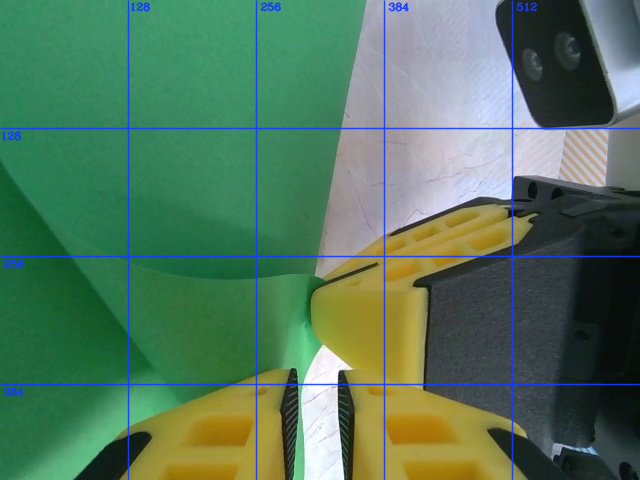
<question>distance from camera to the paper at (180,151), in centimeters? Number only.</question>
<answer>9.3</answer>
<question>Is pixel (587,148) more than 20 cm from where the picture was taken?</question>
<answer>yes</answer>
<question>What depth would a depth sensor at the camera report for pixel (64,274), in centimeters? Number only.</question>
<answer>7.8</answer>
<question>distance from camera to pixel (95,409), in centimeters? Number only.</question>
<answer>8.8</answer>
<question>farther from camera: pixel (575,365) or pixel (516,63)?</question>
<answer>pixel (516,63)</answer>
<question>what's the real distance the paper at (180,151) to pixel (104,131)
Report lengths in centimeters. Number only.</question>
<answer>1.8</answer>
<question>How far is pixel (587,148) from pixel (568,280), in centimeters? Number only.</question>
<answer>53.9</answer>
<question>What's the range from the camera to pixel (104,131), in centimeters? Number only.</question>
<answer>7.9</answer>
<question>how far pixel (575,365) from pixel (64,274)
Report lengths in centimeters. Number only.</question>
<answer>12.0</answer>
